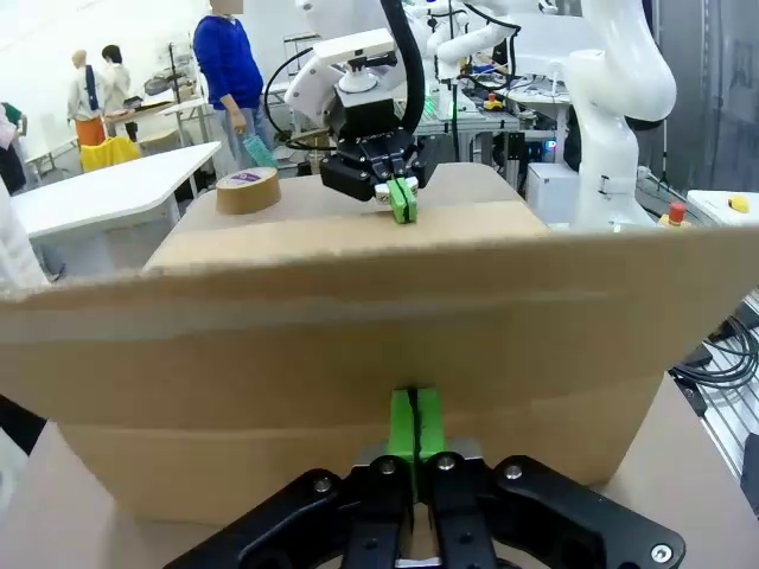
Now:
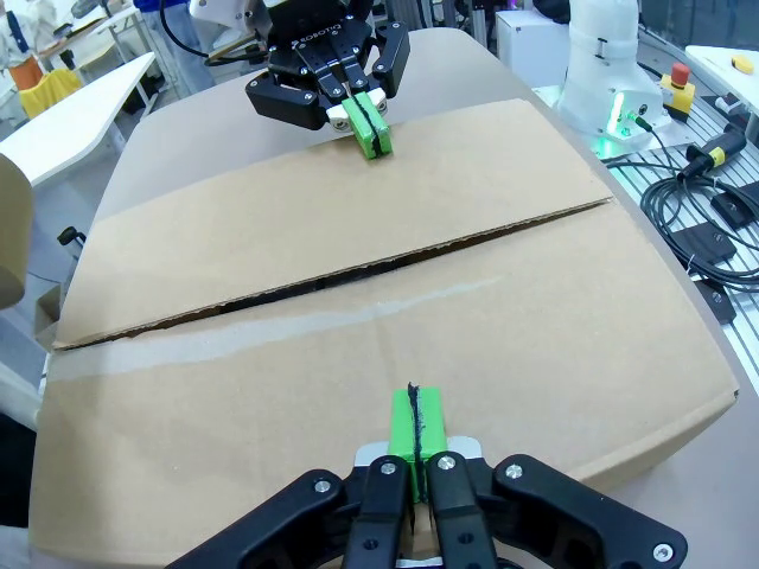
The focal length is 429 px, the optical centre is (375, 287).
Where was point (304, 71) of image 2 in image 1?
[362, 159]
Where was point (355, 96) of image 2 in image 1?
[396, 179]
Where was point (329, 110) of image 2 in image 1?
[376, 186]
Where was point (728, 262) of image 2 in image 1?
[703, 367]
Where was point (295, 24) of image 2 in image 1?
[361, 125]
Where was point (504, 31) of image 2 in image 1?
[533, 182]
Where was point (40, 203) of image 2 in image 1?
[75, 257]
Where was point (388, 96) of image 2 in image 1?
[420, 185]
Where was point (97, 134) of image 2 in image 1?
[160, 196]
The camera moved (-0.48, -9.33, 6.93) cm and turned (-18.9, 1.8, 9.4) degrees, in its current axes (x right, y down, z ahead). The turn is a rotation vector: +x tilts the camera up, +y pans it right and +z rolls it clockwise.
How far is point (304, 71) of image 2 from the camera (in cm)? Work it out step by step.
Match in image 1: (362, 159)
Lens distortion: too large to triangulate
Depth: about 26.7 cm
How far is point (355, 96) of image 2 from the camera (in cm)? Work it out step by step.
Match in image 1: (396, 179)
Lens distortion: too large to triangulate
Depth: about 25.5 cm
